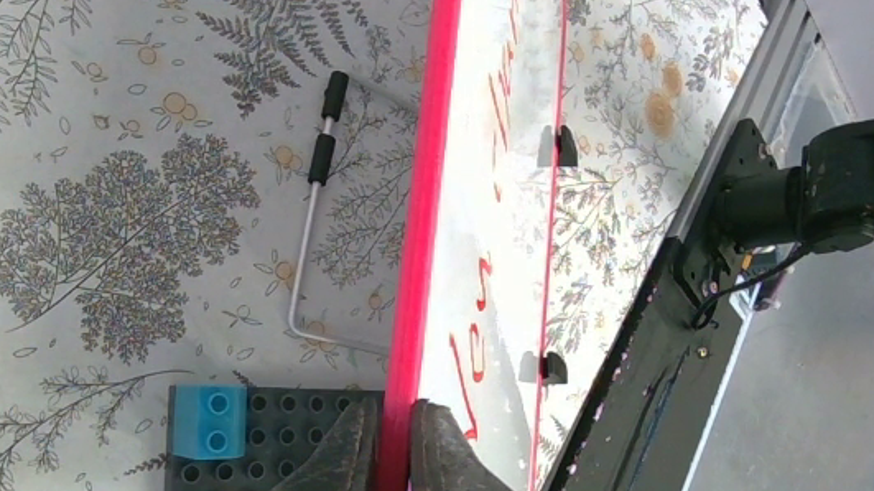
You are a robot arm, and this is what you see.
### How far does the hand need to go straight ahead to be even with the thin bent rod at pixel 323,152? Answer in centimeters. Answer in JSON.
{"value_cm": 23.5}

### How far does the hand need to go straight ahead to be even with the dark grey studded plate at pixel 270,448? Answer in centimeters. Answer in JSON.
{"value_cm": 9.7}

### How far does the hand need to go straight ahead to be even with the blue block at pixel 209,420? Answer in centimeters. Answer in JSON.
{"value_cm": 8.8}

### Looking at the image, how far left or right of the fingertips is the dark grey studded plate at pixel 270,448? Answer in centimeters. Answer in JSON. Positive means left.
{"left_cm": 6.7}

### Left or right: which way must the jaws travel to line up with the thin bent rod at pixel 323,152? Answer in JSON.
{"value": "left"}

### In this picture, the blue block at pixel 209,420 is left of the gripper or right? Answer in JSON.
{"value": "left"}

